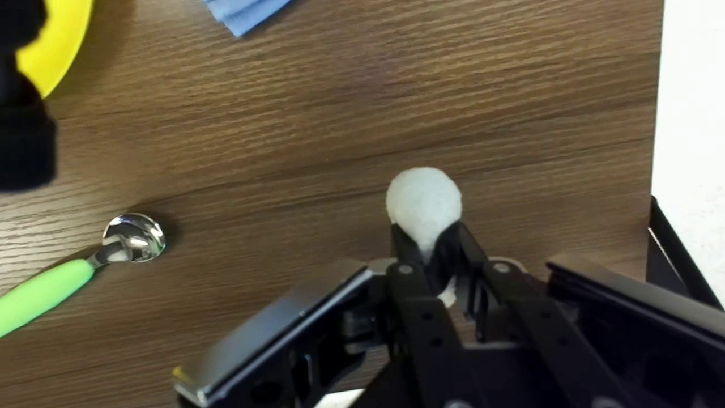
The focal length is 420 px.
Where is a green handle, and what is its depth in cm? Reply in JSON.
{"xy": [46, 289], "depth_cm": 24.9}
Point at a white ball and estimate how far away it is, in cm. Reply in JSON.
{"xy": [423, 205], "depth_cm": 15.6}
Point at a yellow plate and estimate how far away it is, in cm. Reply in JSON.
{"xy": [46, 57], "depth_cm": 20.1}
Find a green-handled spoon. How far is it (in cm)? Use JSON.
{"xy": [134, 239], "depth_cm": 23.6}
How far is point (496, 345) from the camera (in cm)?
9.9
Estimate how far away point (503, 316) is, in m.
0.107
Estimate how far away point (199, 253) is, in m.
0.261
